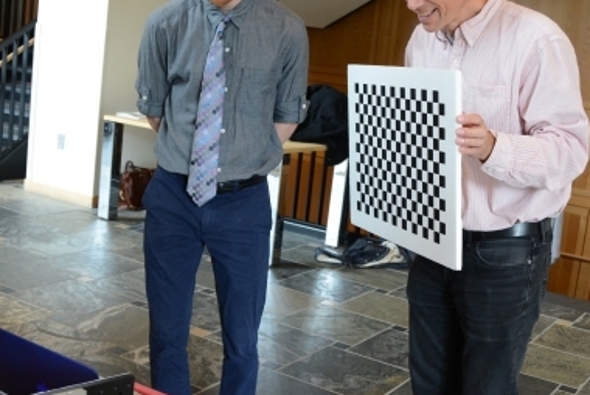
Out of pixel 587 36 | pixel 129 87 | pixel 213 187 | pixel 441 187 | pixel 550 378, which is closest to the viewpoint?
pixel 441 187

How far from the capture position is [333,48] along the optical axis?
9916mm

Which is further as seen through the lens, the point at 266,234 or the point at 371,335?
the point at 371,335

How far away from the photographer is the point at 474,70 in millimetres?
1835

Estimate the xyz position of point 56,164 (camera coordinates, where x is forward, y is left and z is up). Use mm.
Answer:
(6475, 1756, 246)

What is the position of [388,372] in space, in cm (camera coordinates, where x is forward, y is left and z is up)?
(359, -38, -72)

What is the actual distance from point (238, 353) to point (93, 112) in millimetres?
4165

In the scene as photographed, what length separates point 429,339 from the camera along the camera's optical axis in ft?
6.73

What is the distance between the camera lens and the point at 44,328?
12.3 feet

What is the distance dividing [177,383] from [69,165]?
14.1 feet

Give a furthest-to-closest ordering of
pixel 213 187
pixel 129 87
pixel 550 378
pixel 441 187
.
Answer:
1. pixel 129 87
2. pixel 550 378
3. pixel 213 187
4. pixel 441 187

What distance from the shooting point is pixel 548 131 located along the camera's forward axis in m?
1.74

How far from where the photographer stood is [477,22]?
5.99 feet

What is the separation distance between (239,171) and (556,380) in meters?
2.05

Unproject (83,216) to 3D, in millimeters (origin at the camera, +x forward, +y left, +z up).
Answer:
(5974, 1441, -132)

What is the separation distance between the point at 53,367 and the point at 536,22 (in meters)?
1.16

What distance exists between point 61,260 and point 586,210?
561 cm

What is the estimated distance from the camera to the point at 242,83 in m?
2.32

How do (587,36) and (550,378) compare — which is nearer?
(550,378)

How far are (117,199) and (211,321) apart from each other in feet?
7.01

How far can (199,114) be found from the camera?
2.30 m

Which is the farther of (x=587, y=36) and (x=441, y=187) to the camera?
(x=587, y=36)

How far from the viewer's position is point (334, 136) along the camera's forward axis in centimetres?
554
